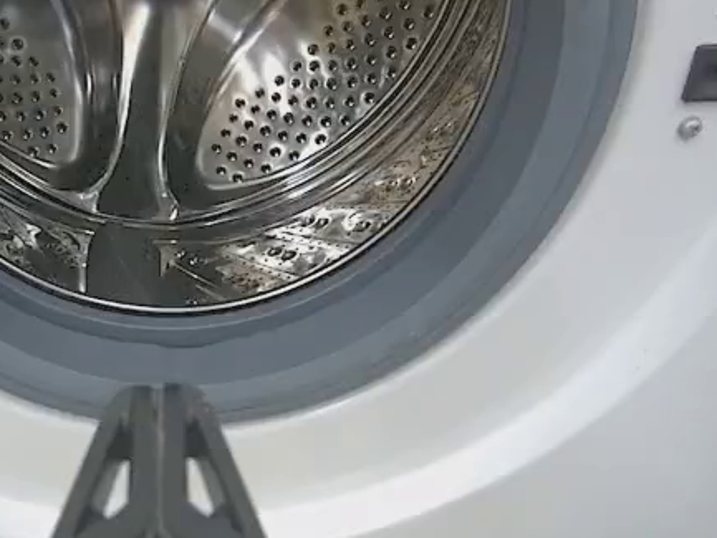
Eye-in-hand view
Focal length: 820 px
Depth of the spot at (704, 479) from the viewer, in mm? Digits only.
456

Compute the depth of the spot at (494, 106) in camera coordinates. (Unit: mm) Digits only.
382

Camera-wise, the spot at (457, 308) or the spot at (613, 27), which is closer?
spot at (613, 27)

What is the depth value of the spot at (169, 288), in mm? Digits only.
455

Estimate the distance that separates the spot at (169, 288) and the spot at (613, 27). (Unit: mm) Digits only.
252

